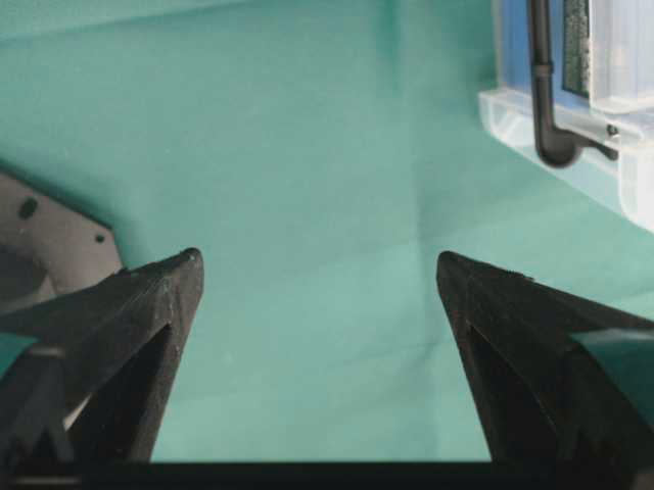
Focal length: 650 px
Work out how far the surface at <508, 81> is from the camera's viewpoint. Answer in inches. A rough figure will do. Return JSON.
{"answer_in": 15}
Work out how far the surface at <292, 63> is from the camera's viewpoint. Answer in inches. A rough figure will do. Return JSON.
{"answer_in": 15}
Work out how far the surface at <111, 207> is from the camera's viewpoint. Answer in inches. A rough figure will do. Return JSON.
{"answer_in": 15}
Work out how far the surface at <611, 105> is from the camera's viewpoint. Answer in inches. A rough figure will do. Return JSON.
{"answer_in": 10}
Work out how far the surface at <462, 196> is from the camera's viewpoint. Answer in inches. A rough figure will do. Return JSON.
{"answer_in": 17}
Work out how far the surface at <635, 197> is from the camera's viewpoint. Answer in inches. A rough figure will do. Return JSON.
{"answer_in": 10}
